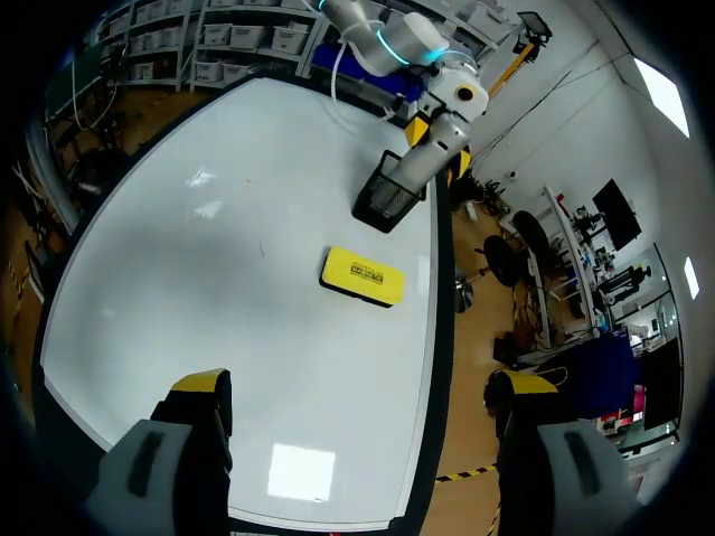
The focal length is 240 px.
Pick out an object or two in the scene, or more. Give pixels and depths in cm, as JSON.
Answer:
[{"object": "eraser", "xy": [361, 276], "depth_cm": 30.0}]

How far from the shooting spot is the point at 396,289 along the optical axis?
31.2 cm

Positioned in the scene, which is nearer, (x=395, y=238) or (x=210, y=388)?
(x=210, y=388)

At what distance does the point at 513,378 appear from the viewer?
0.071 metres

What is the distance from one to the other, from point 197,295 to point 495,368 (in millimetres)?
1790

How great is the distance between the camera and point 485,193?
7.878 feet

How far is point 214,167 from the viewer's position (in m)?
0.314

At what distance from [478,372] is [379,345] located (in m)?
1.409

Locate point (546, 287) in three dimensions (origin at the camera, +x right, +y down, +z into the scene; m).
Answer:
(2.334, 0.222, 2.224)

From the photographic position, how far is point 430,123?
0.843ft

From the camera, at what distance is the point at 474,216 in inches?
78.28

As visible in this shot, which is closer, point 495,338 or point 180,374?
point 180,374

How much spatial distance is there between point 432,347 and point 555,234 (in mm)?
3412

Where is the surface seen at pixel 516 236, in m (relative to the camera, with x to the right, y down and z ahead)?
(1.893, -0.386, 2.344)

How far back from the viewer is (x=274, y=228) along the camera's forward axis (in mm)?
312

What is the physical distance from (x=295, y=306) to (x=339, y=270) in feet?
0.229

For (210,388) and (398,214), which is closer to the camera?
(210,388)

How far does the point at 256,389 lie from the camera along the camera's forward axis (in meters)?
0.216
